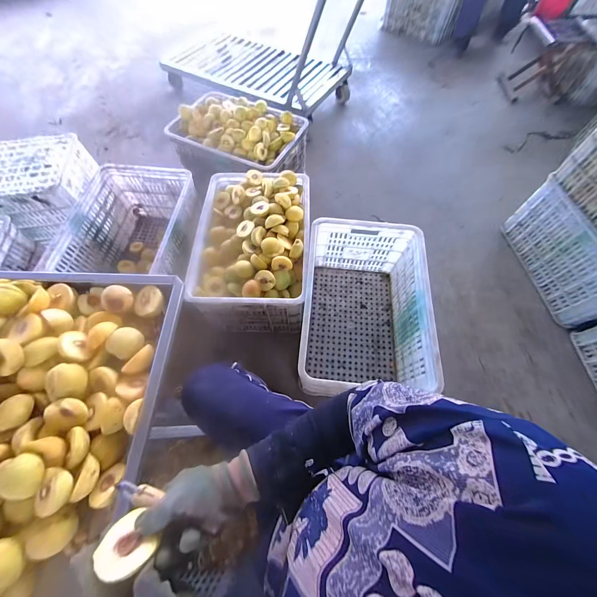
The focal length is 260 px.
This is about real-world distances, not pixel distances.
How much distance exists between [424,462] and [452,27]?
2558mm

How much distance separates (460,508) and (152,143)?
181.6 centimetres

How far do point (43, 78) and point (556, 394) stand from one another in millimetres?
2990

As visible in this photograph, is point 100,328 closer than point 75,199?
Yes

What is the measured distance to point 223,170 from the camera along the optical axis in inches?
40.13

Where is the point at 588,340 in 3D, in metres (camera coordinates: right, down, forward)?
(0.979, 0.142, 0.888)

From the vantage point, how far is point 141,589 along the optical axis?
270 mm

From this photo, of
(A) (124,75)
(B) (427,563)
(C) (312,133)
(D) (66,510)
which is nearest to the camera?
(B) (427,563)

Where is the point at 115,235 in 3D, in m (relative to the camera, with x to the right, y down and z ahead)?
(-0.727, -0.250, 1.042)

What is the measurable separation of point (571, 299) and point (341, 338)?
80.1cm

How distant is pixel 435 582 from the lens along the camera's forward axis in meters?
0.16

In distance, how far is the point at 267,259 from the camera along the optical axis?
0.79 m

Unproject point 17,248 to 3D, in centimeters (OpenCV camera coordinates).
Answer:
(-92.9, -16.6, 86.8)

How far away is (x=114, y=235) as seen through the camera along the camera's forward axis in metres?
1.04

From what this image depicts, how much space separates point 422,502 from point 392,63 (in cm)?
237.6

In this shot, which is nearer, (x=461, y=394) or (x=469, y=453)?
(x=469, y=453)

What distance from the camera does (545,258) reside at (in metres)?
0.96

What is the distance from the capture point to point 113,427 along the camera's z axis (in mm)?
441

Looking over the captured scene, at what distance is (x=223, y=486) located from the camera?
322 millimetres

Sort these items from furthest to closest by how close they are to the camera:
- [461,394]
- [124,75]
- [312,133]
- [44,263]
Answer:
[124,75] → [312,133] → [461,394] → [44,263]

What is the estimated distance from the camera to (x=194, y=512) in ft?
0.99

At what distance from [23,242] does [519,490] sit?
1.32 metres

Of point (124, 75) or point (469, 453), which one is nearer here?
point (469, 453)
